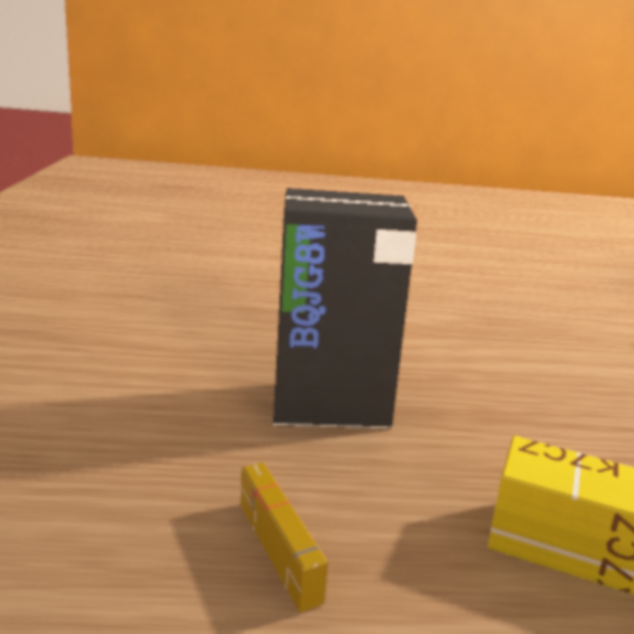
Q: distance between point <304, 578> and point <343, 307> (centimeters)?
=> 10.5 centimeters
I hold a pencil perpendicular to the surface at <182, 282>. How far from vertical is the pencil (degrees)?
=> 0 degrees
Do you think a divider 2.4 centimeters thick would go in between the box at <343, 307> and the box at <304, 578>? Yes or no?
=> yes
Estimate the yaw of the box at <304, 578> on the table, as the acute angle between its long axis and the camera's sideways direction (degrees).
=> 64 degrees
